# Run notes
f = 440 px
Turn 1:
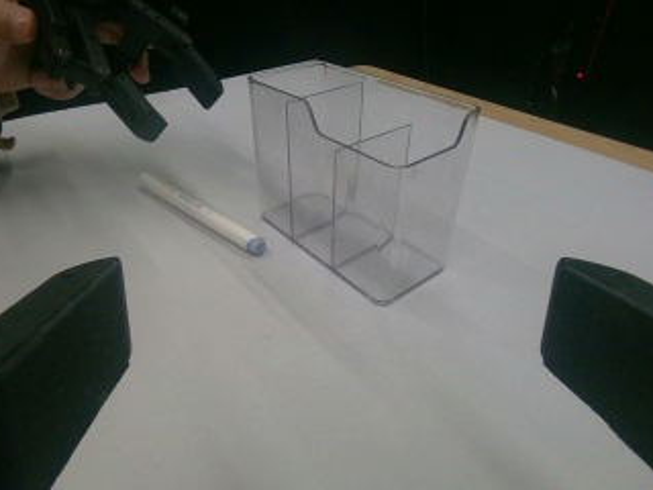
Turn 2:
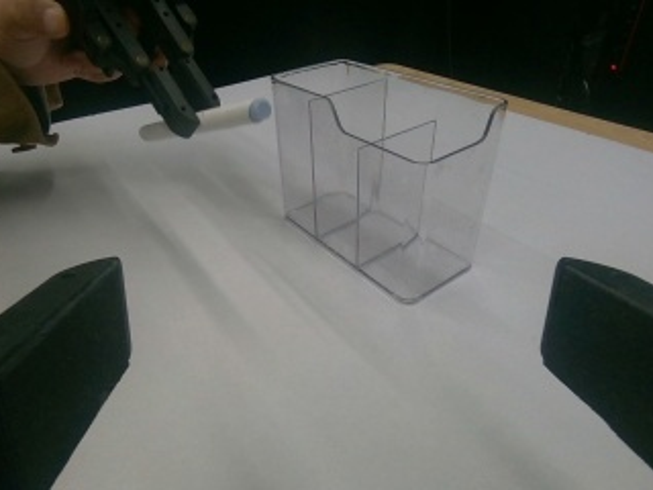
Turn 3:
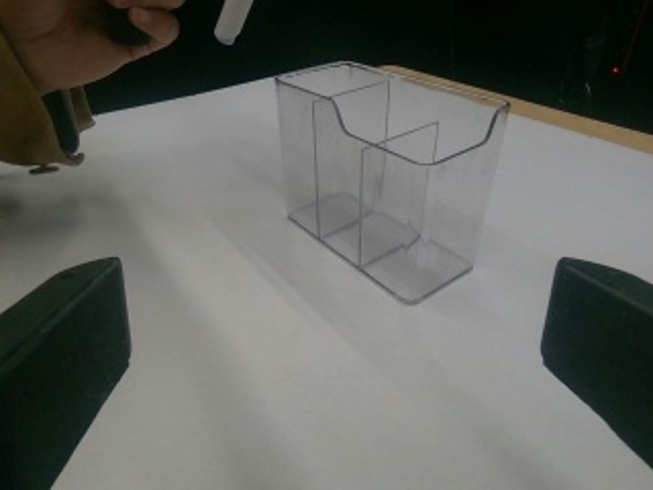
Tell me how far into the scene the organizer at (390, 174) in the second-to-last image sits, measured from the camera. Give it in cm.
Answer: Estimated at 21.7cm.
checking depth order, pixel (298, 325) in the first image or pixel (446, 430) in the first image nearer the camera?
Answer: The nearer one is pixel (446, 430) in the first image.
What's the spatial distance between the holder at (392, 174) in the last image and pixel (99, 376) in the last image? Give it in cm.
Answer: Best guess: 17.3cm.
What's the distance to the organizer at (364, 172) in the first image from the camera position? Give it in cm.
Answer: The organizer at (364, 172) in the first image sits about 21.7cm away.
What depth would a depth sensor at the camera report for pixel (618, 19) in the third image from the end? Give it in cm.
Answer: Its depth is about 190.0cm.
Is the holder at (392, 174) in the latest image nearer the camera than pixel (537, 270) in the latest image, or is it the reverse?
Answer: The holder at (392, 174) in the latest image, I think.
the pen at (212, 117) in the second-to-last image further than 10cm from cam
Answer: yes
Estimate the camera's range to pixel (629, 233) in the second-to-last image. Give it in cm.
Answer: Somewhere near 30.5cm.
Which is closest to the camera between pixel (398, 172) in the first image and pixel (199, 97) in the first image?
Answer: I'd say pixel (398, 172) in the first image.
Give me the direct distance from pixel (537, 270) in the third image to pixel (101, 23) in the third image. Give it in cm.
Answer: Roughly 31.4cm in a straight line.
